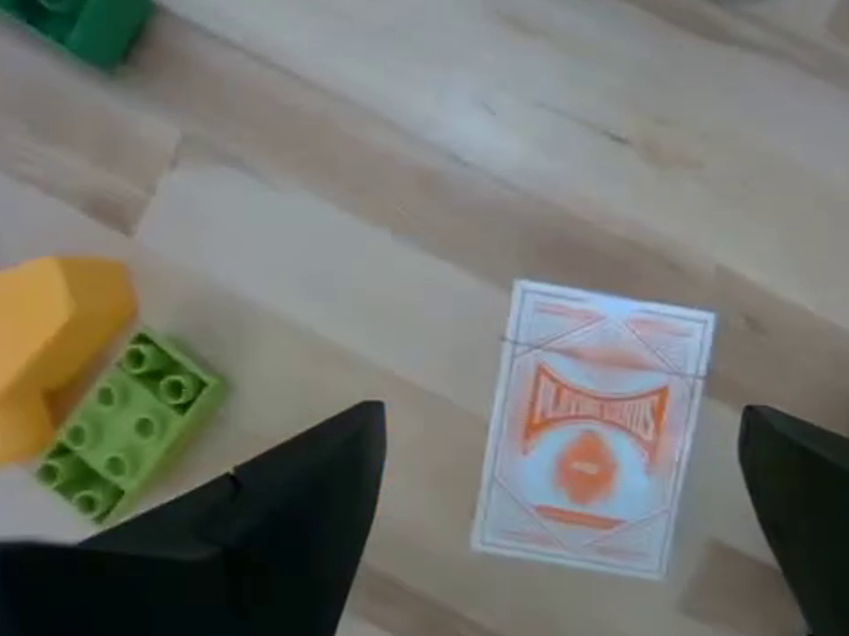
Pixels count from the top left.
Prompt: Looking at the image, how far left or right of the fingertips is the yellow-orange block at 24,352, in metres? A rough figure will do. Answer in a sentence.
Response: Centering the tool tip on the yellow-orange block at 24,352 calls for a sideways translation of 0.16 m left.

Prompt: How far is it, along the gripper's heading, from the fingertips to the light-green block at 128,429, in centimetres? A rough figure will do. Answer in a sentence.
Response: The forward distance from the fingertips along the approach axis to the light-green block at 128,429 is 7 cm.

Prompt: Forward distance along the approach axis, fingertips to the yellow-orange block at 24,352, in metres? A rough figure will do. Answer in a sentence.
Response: In the gripper's forward direction, the gap from the tips to the yellow-orange block at 24,352 measures 0.07 m.

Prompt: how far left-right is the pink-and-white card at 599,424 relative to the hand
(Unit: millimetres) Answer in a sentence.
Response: The lateral move that lines the hand up with the pink-and-white card at 599,424 is 20 mm right.

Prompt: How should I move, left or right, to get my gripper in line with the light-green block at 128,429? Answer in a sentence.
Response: Relative to the end effector, the light-green block at 128,429 falls on the left.

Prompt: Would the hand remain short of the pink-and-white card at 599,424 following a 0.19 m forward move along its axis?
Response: Nope

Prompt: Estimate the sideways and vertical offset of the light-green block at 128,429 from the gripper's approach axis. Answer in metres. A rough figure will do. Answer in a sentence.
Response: The sideways and vertical offset from the gripper's axis to the light-green block at 128,429 is 0.14 m left and 0.04 m down.

